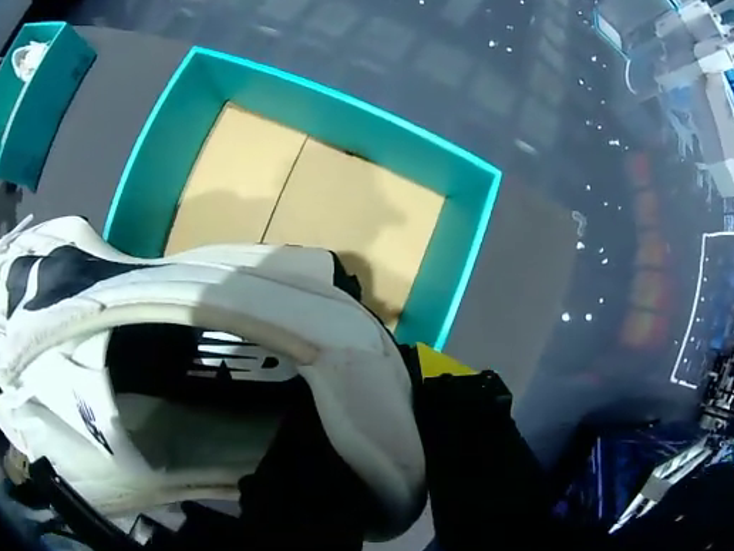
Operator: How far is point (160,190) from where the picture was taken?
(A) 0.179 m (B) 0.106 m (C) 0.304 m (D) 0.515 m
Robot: C
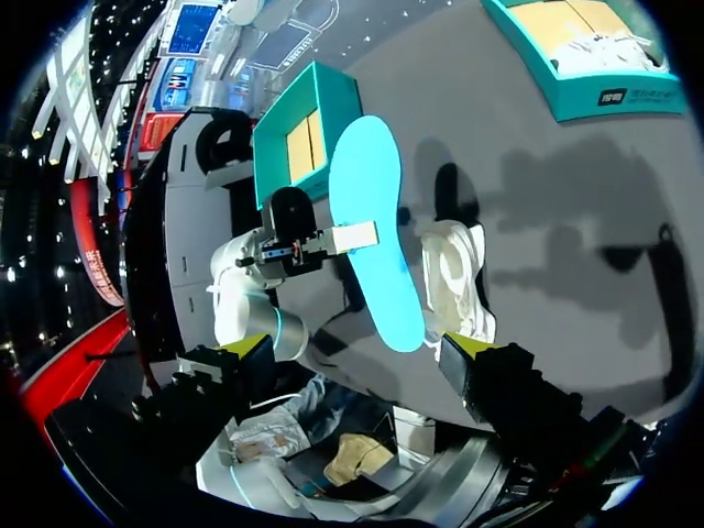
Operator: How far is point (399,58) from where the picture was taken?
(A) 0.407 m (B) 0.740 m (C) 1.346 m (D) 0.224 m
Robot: A
